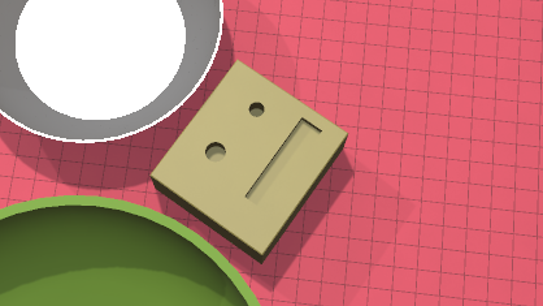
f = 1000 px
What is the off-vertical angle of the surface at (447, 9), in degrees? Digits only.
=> 90
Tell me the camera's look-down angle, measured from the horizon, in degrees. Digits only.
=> 75
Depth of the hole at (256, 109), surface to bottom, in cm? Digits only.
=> 1
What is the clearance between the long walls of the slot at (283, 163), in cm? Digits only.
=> 1
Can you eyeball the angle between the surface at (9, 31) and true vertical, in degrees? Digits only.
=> 41
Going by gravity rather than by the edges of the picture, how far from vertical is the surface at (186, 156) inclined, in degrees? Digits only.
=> 90
